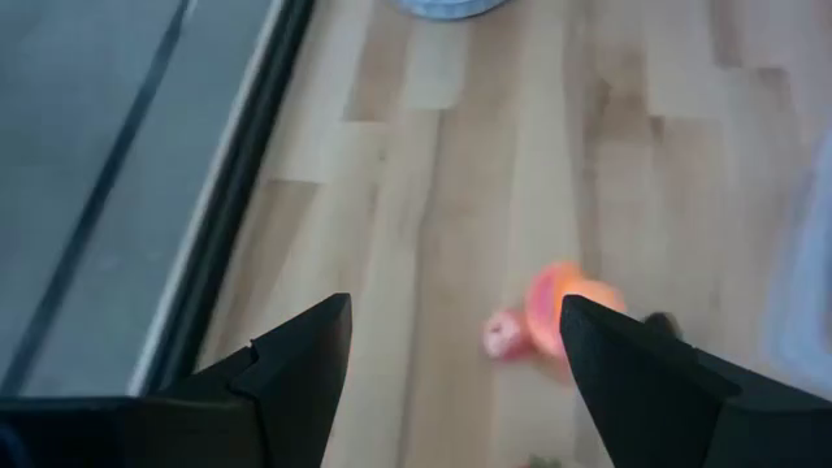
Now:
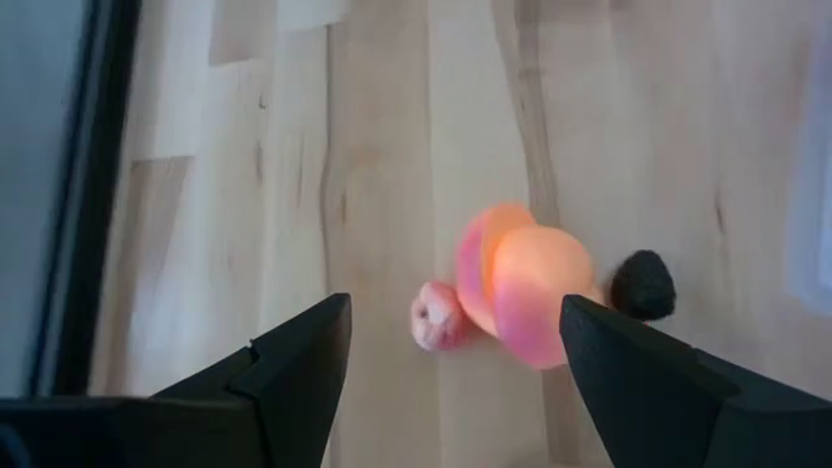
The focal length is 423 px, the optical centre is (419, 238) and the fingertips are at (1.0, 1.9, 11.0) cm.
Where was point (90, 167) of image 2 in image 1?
[239, 178]
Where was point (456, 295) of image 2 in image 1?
[526, 319]
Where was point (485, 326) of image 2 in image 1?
[544, 345]
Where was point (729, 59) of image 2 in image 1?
[736, 187]
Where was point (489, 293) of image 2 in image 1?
[553, 321]
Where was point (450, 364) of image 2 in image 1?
[505, 372]
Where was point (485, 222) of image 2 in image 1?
[556, 270]
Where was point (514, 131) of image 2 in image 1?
[573, 212]
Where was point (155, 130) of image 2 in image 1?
[292, 159]
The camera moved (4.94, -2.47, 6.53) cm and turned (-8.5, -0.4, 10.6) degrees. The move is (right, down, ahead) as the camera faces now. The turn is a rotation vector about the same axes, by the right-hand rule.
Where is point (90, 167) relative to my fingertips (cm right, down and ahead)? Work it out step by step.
Same point in image 1: (239, 178)
Lens distortion: small
With the camera's turn undone = (239, 178) rotated by (8.5, 0.4, -10.6) degrees = (224, 148)
Shift in x = 224 - 90 = 134 px
Pixels from centre = 224 - 419 = -195 px
Depth = (focal length * move right - pixels from centre * move ahead) / shift = (423 * 4.94 - (-195) * 6.53) / 134 = (2089.62 - (-1273.35)) / 134 = 3362.97 / 134 = 25.1 cm
Right of the camera ~ -19.8 cm
Down from the camera ~ -4.3 cm
Offset = (right, down, depth) - fingertips = (-19.8, -4.3, 25.1) - (1.0, 1.9, 11.0) = (-20.8, -6.2, 14.1) cm
Is that point where the fingertips would close? no
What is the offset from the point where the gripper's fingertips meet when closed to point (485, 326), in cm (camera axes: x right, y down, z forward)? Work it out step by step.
Same point in image 1: (544, 345)
Lens distortion: small
With the camera's turn undone = (544, 345) rotated by (8.5, 0.4, -10.6) degrees = (556, 256)
Shift in x = 556 - 485 = 71 px
Pixels from centre = 556 - 419 = 137 px
Depth = (focal length * move right - pixels from centre * move ahead) / shift = (423 * 4.94 - 137 * 6.53) / 71 = (2089.62 - 894.61) / 71 = 1195.01 / 71 = 16.8 cm
Right of the camera = (x - centre x) * depth / focal length = (485 - 419) * 16.8 / 423 = 2.6 cm
Down from the camera = (y - centre y) * depth / focal length = (326 - 238) * 16.8 / 423 = 3.5 cm
Offset = (right, down, depth) - fingertips = (2.6, 3.5, 16.8) - (1.0, 1.9, 11.0) = (1.6, 1.6, 5.8) cm
Is that point where the fingertips would close? no
